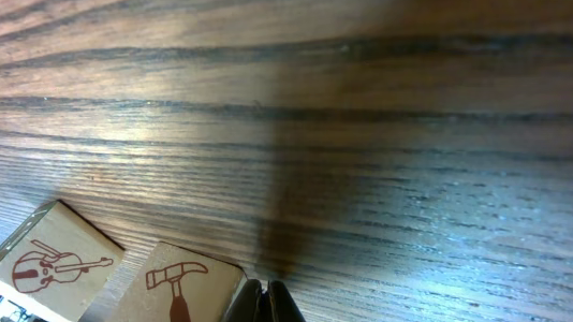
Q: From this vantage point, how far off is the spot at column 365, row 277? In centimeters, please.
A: 7.6 cm
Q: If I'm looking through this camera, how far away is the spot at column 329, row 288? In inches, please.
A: 3.4 in
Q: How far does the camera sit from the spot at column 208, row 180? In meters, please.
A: 0.071 m
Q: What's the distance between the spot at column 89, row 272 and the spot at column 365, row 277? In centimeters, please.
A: 9.1 cm
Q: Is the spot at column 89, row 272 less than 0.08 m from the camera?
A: no
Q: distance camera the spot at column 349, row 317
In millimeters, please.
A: 94 mm
